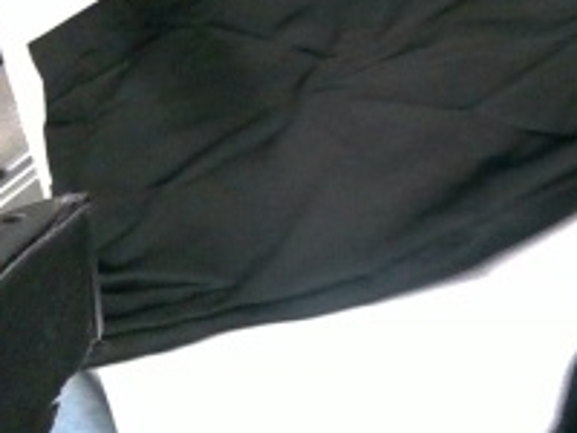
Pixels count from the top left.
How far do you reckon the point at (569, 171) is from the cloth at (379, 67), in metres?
0.077 metres.
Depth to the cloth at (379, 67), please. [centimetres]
21.6 centimetres.
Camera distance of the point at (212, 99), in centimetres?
24.7 centimetres.
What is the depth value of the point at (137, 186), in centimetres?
24.7 centimetres.
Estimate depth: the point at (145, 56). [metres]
0.275 metres.
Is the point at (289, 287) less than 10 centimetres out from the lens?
No.
